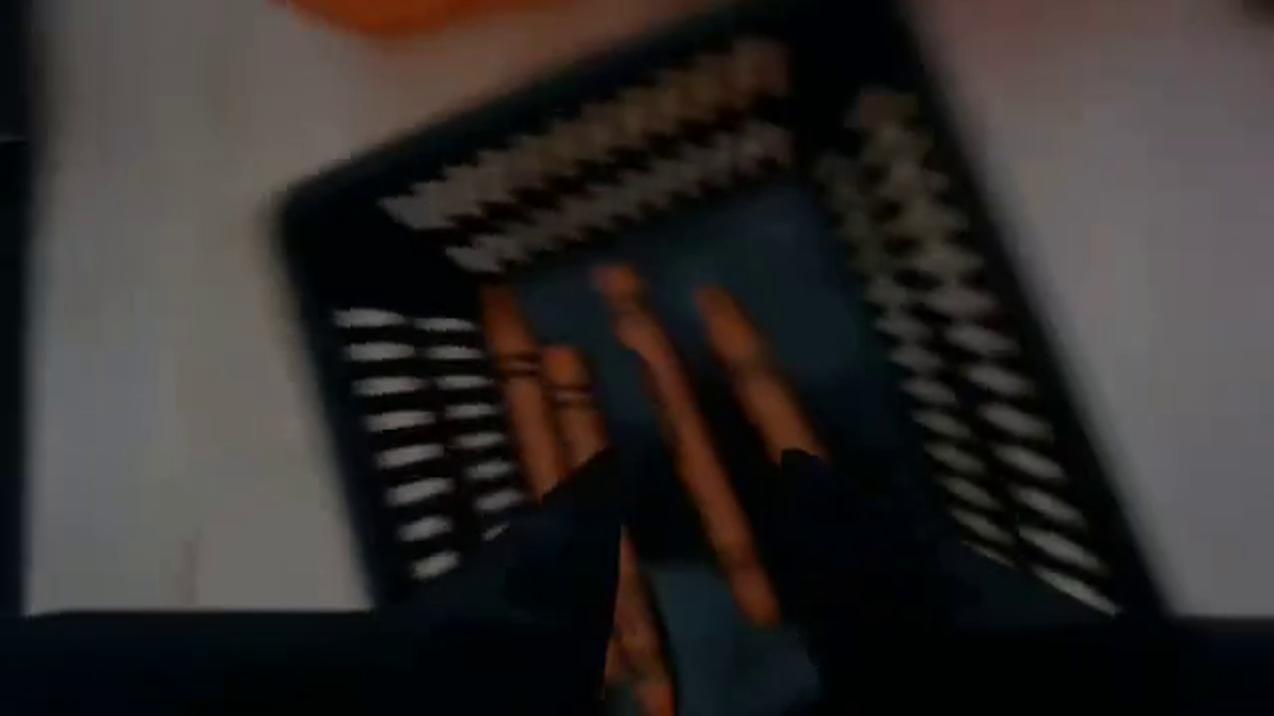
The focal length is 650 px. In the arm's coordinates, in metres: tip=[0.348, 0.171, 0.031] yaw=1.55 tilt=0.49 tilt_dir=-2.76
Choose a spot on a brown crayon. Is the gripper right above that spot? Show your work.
Brown crayon: pixel (705, 480)
Where the gripper would land: (725, 459)
Gap right in the image ≈ -0.005 m
Gap up in the image ≈ -0.004 m
Image right, in the arm's axes = (cos(yaw), sin(yaw)) = (cos(1.55), sin(1.55)) = (0.021, 1.000)
Image up, in the arm's axes = (-sin(yaw), cos(yaw)) = (-1.000, 0.021)
Move = gap right × image right + gap up × image up = -0.005 × (0.021, 1.000) + (-0.004) × (-1.000, 0.021) = (0.004, -0.005) m
New position = tip + move = (0.348, 0.171) + (0.004, -0.005) = (0.352, 0.166) m
Distance to move = √(0.004² + (-0.005)²) = 0.006 m
Lined up (within 0.02 m)? 0.006 < 0.02, so yes
